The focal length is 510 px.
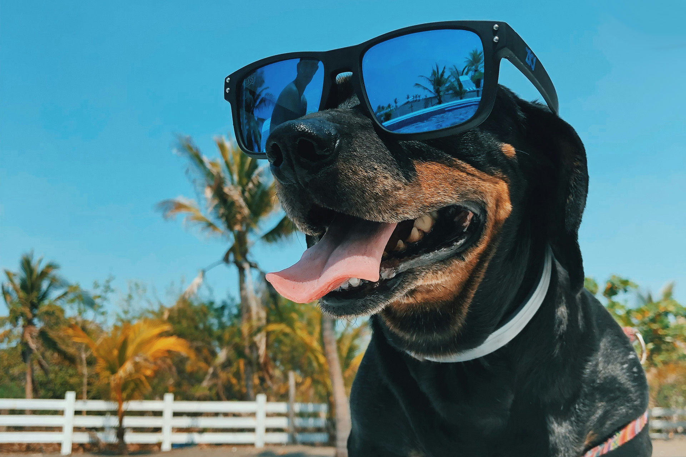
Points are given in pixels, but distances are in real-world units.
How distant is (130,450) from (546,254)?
633 inches

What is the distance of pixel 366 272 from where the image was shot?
61.6 inches

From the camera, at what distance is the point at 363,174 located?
158cm

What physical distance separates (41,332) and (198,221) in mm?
8559

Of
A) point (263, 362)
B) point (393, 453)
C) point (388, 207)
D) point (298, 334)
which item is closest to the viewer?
point (388, 207)

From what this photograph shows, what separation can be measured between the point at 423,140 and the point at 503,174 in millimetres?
319

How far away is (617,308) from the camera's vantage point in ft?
61.7

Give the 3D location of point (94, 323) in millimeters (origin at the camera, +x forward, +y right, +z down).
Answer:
(20859, -10100, 3876)

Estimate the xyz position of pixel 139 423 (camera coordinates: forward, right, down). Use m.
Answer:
(14.70, -5.83, 5.59)

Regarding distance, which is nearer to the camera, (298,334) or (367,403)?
(367,403)

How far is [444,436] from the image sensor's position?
1899 mm

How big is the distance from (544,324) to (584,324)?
232 millimetres

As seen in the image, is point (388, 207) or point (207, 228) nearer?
point (388, 207)

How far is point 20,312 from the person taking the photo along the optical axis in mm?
20750

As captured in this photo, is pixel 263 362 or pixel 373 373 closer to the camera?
pixel 373 373

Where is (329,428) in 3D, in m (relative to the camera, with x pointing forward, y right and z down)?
(16.31, -0.44, 6.39)

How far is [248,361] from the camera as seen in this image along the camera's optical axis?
17.8 meters

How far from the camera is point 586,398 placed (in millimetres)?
1862

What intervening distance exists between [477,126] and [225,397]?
1967cm

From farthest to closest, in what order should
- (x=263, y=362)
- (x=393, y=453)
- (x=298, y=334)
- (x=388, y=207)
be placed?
(x=263, y=362), (x=298, y=334), (x=393, y=453), (x=388, y=207)

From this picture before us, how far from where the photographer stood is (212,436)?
15.4 meters

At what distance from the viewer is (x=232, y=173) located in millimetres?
18453

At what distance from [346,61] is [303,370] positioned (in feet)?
61.0
